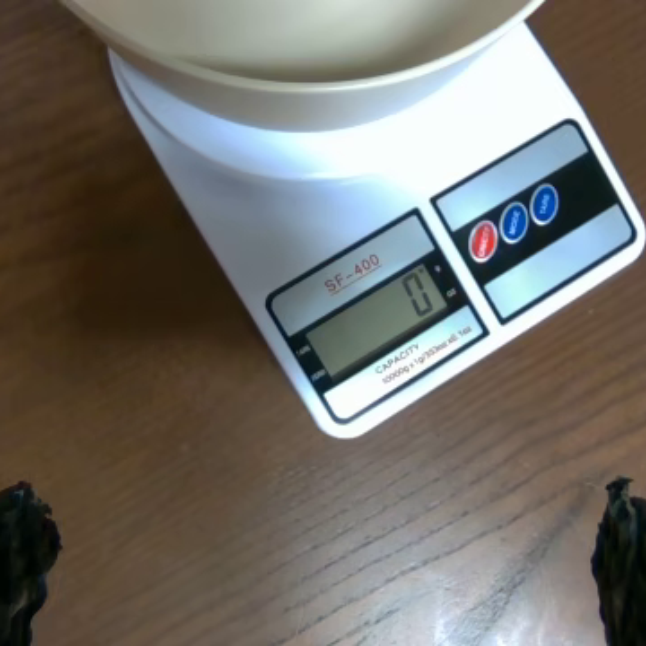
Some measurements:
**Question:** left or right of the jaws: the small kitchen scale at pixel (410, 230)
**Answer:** right

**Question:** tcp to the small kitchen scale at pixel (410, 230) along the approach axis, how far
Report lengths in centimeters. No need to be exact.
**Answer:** 14 cm

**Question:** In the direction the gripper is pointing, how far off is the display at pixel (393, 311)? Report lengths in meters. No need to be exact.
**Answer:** 0.13 m

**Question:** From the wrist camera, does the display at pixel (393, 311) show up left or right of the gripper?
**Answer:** right

